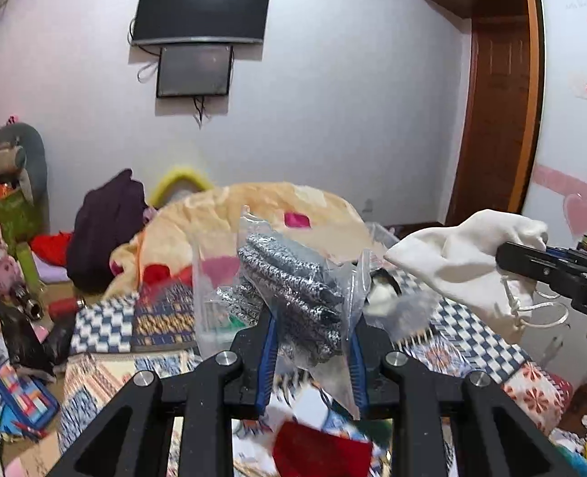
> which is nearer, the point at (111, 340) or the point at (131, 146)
The point at (111, 340)
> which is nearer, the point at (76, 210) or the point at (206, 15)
The point at (206, 15)
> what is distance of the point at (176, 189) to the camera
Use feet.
4.9 ft
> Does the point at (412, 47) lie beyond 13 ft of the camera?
No
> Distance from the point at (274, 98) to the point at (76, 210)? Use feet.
4.5 ft
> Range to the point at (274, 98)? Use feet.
4.8 ft
